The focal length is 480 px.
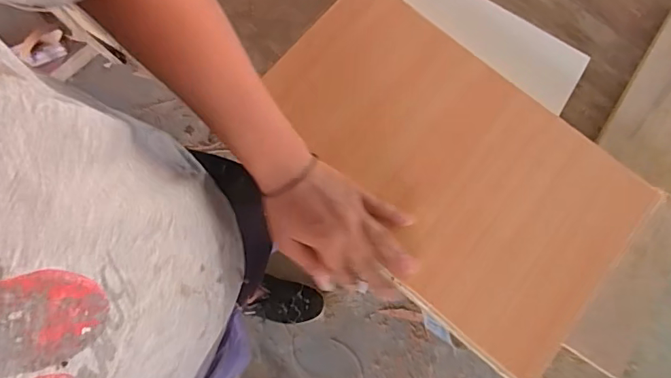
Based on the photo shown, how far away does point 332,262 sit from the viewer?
0.459 meters

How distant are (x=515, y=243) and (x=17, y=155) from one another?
41.7cm

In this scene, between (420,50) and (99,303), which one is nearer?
(99,303)

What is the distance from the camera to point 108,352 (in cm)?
29.2

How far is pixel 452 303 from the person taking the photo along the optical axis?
46.8 centimetres

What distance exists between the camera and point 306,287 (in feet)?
4.056

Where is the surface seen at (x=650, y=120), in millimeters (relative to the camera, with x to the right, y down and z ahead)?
(356, -77, 516)

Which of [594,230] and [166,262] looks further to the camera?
[594,230]

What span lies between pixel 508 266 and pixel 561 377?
130 millimetres

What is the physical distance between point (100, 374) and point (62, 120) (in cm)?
15.0

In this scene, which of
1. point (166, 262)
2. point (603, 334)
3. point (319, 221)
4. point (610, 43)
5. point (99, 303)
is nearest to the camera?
point (99, 303)

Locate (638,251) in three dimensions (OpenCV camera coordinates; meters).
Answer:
(0.314, 0.064, 0.481)

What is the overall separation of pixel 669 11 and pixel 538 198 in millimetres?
307

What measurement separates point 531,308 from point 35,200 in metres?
0.414

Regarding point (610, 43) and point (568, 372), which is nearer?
point (568, 372)

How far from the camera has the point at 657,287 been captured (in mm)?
489

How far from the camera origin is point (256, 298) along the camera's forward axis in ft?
4.020

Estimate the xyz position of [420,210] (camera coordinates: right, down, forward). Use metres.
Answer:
(0.088, 0.022, 0.492)

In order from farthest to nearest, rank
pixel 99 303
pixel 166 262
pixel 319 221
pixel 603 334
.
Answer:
1. pixel 603 334
2. pixel 319 221
3. pixel 166 262
4. pixel 99 303

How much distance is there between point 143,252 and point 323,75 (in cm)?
28.6

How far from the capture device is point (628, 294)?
0.484 meters

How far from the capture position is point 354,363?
4.100 feet

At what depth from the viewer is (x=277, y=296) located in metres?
1.235
